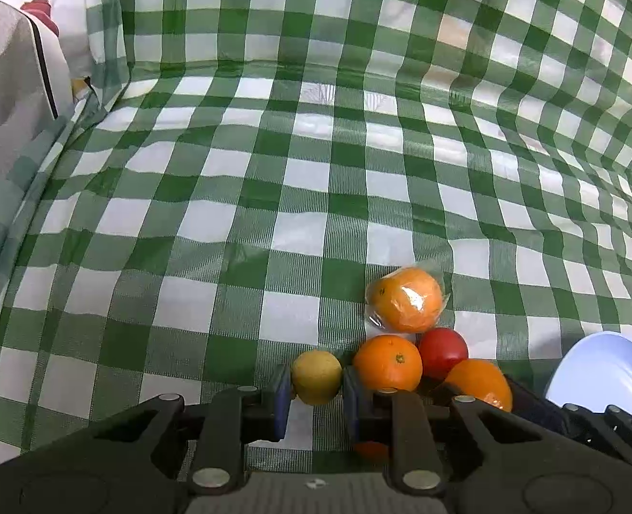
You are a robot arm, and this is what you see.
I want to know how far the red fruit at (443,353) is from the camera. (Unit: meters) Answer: Looks like 0.186 m.
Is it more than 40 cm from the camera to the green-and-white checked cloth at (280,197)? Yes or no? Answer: no
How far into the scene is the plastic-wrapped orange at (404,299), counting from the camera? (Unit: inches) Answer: 7.4 in from the camera.
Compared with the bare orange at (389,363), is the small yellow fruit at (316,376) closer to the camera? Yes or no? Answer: yes
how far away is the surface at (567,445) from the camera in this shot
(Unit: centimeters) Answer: 5.6 cm from the camera.
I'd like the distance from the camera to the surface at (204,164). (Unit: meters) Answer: Roughly 0.251 m from the viewpoint.
